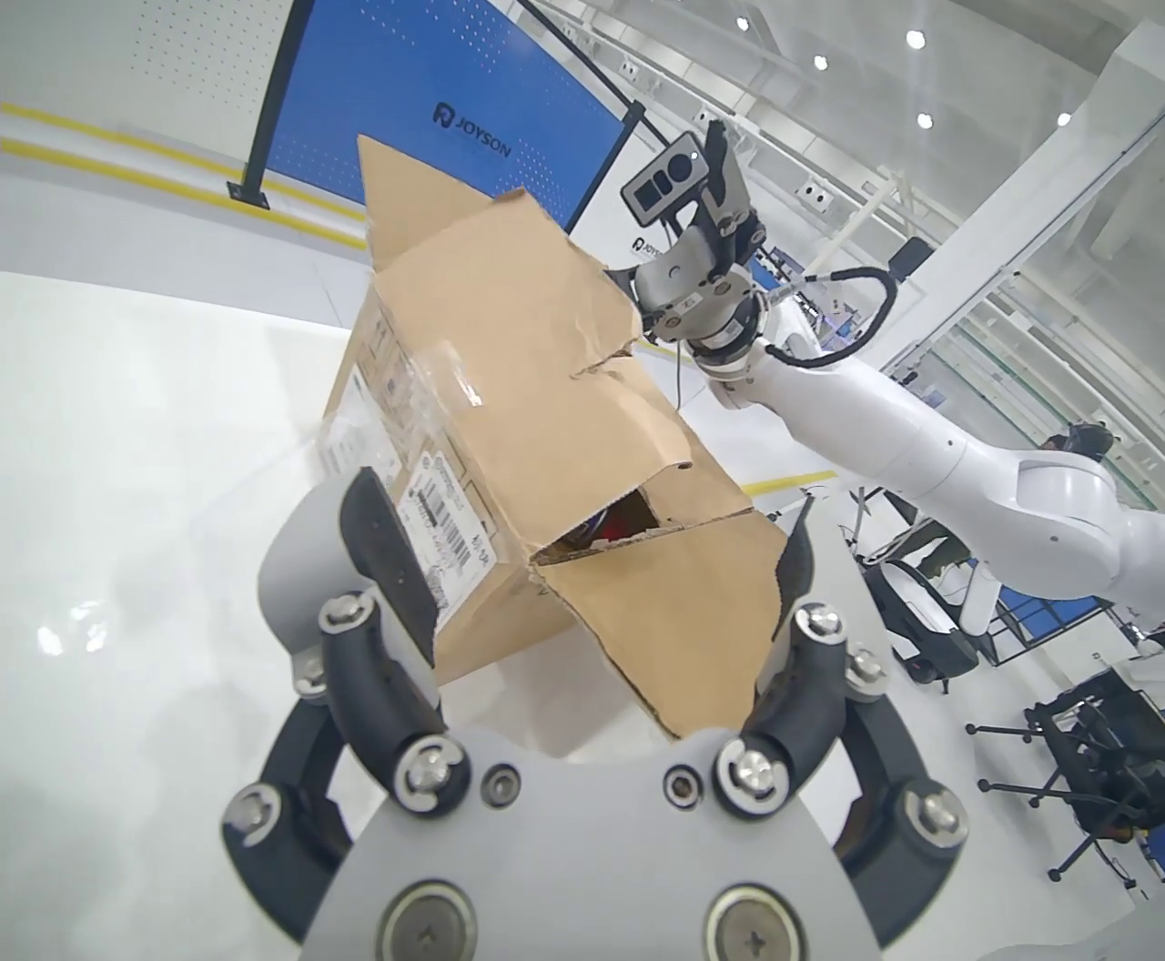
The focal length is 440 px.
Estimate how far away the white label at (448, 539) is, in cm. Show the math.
Physical size ≈ 8.4 cm
Opposite edges: (421, 457), (468, 596)
Size in the image = √((468 − 421)² + (596 − 457)²) = 147 px
Depth = focal length × physical size / size in the image = 440 × 8.4 / 147 = 25.1 cm
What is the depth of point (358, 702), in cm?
6.4
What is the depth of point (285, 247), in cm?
159.4
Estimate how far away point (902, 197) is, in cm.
497.6
